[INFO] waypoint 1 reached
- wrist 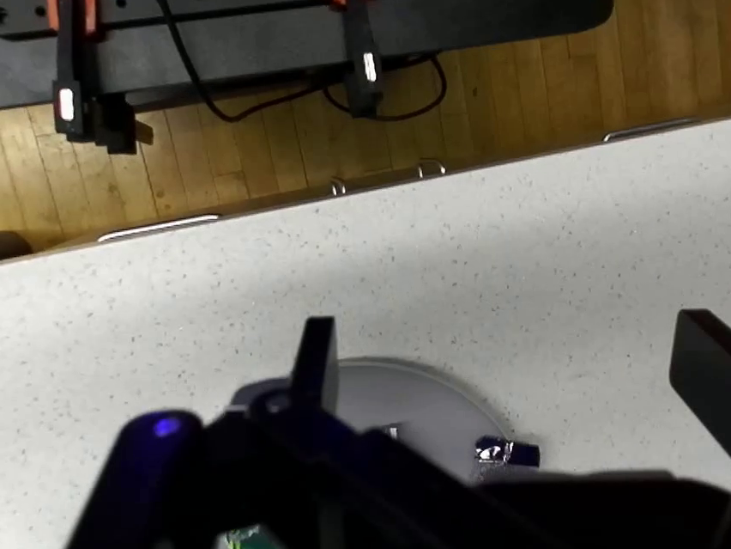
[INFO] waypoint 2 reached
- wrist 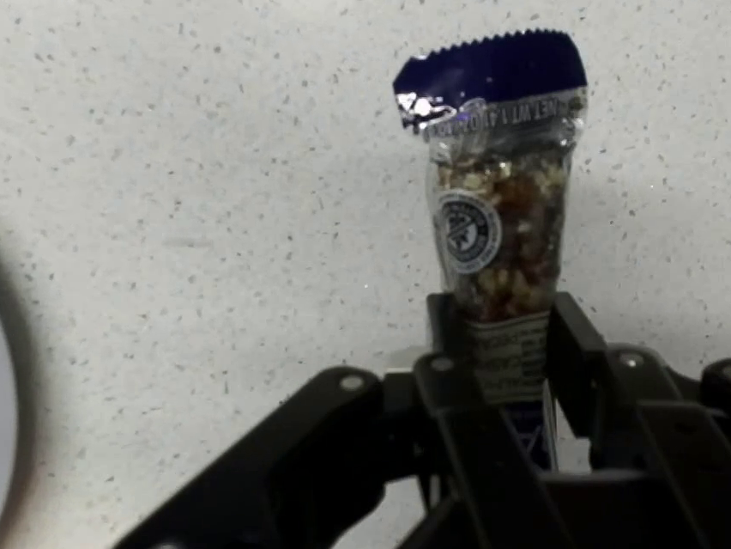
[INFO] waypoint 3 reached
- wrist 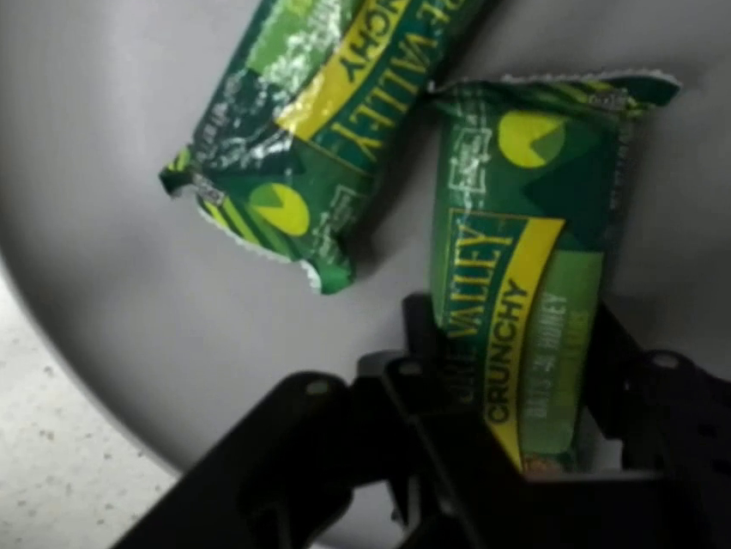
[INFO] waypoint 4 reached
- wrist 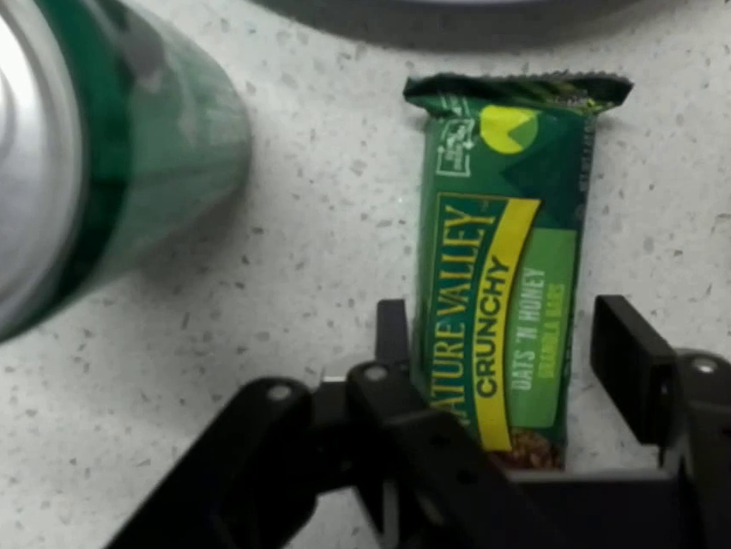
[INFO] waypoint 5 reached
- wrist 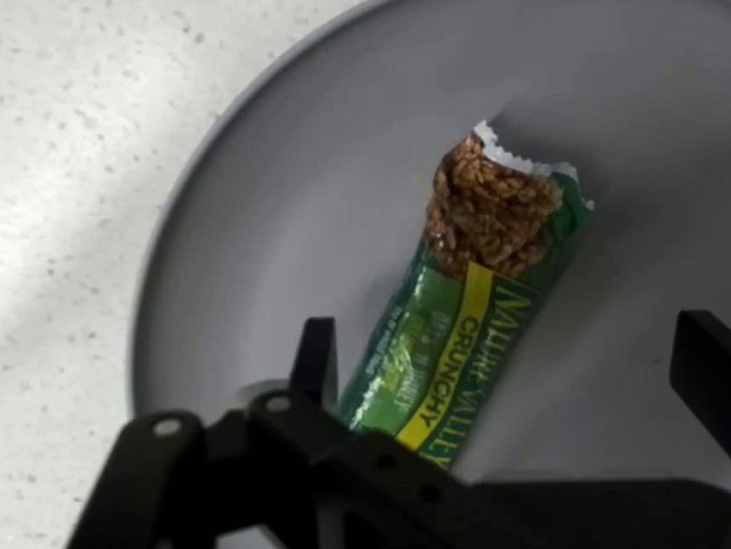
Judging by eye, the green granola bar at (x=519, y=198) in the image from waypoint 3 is 13 cm from the camera.
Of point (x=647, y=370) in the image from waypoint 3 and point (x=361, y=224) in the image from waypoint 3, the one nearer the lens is point (x=647, y=370) in the image from waypoint 3.
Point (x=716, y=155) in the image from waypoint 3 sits 16 cm from the camera.
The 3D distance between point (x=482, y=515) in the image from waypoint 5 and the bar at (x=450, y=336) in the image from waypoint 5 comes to 11 cm.
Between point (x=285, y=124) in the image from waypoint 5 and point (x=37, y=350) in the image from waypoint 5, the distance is 11 cm.
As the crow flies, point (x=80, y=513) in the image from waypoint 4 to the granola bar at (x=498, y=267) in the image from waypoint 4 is 14 cm.
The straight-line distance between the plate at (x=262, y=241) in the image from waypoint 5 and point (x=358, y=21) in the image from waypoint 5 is 7 cm.
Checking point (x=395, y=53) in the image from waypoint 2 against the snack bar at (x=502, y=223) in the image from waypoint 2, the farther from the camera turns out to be point (x=395, y=53) in the image from waypoint 2.
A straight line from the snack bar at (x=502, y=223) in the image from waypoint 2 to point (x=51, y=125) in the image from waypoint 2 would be 18 cm long.
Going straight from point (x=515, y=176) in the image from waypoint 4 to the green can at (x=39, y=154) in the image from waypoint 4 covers 11 cm.
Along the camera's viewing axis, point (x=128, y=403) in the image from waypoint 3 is 17 cm out.
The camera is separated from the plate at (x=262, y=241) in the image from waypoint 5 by 20 cm.
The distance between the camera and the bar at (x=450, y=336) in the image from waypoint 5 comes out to 18 cm.
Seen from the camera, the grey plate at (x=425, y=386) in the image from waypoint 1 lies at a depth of 42 cm.
